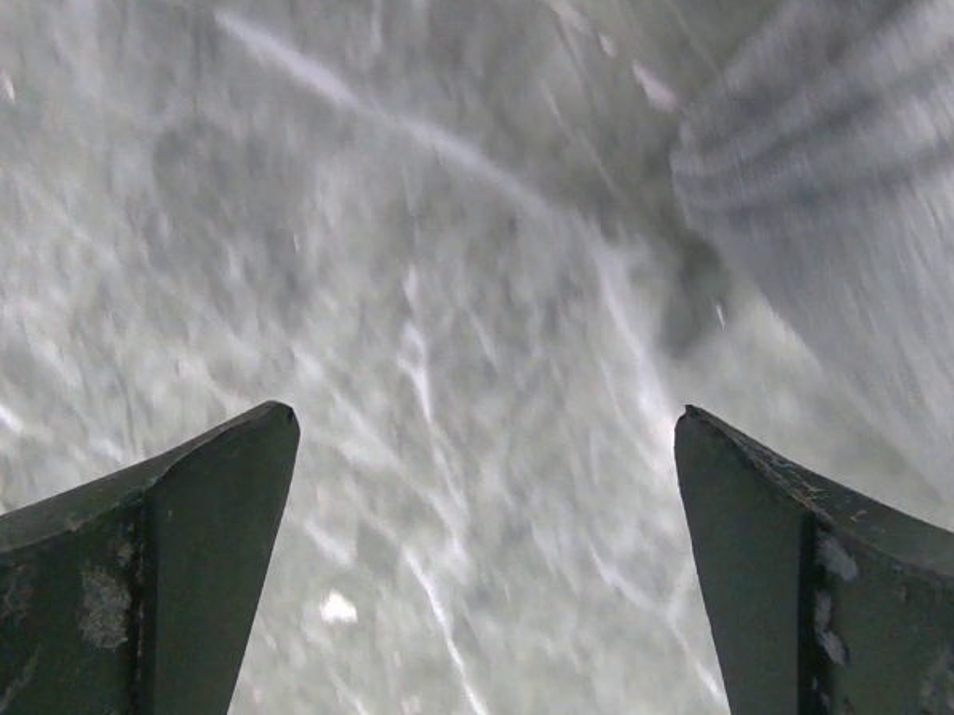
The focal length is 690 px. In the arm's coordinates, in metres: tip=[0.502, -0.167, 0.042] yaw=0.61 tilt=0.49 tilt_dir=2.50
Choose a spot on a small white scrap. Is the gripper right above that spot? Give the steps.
Small white scrap: at (339, 610)
Where the gripper would land: (500, 368)
Gap right in the image ≈ -0.053 m
Gap up in the image ≈ -0.095 m
Image right, in the arm's axes = (cos(yaw), sin(yaw)) = (cos(0.61), sin(0.61)) = (0.820, 0.573)
Image up, in the arm's axes = (-sin(yaw), cos(yaw)) = (-0.573, 0.820)
Move = gap right × image right + gap up × image up = -0.053 × (0.820, 0.573) + (-0.095) × (-0.573, 0.820) = (0.011, -0.108) m
Target = tip + move = (0.502, -0.167) + (0.011, -0.108) = (0.513, -0.275) m
Distance to move = √(0.011² + (-0.108)²) = 0.109 m
Lined up (within 0.02 m)? 0.109 ≥ 0.02, so no
